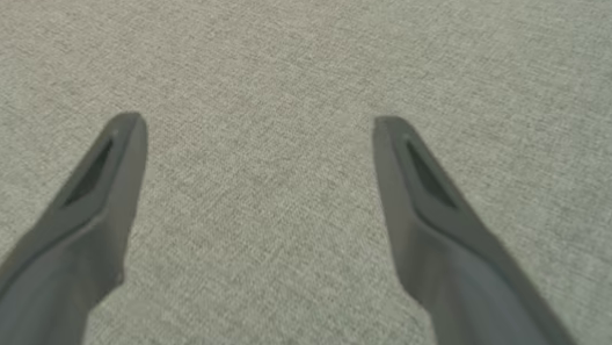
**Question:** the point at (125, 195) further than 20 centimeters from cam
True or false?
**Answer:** False

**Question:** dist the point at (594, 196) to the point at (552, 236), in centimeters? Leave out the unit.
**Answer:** 2.2

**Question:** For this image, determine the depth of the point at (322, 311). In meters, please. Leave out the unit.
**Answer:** 0.161

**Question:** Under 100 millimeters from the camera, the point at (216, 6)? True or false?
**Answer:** False

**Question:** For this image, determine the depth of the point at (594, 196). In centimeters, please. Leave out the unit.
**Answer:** 18.7

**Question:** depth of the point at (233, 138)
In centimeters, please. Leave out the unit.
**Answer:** 20.5

